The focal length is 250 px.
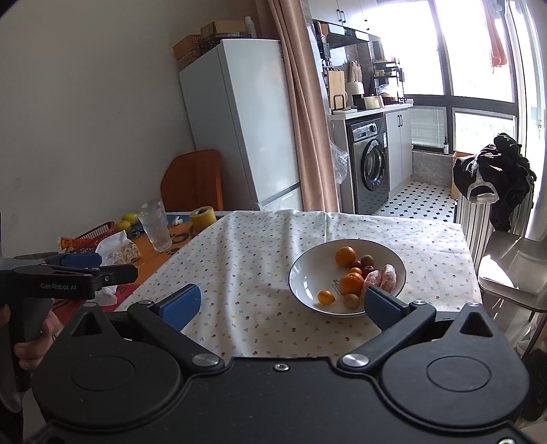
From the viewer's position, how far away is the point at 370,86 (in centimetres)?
249.9

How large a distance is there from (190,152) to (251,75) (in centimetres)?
61.6

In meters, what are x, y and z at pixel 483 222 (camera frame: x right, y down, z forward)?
(1.051, -0.018, 1.017)

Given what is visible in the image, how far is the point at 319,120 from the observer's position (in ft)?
4.541

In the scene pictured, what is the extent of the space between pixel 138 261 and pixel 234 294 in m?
0.383

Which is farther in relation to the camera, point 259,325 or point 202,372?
point 259,325

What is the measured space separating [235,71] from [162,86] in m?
0.583

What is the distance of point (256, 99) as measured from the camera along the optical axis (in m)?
1.159

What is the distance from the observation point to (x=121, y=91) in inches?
44.02

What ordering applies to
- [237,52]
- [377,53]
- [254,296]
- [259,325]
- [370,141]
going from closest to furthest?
[259,325]
[254,296]
[237,52]
[370,141]
[377,53]

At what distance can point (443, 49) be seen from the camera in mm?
1738

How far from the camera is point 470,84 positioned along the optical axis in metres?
1.743

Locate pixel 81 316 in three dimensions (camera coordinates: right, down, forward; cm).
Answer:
(-7.1, 3.2, 6.6)

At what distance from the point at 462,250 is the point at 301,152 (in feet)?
3.640

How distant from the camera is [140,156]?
131.8 cm

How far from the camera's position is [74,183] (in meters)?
1.056

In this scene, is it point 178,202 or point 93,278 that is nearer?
point 93,278

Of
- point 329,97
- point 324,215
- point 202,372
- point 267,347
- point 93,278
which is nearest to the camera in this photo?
point 202,372

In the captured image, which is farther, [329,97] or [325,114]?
[329,97]

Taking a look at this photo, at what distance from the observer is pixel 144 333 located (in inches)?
2.73

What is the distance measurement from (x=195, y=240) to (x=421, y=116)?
2.792 meters

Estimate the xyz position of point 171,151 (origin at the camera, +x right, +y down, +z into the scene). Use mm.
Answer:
(-687, -465, 1449)

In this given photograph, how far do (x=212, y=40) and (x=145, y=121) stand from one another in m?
0.620
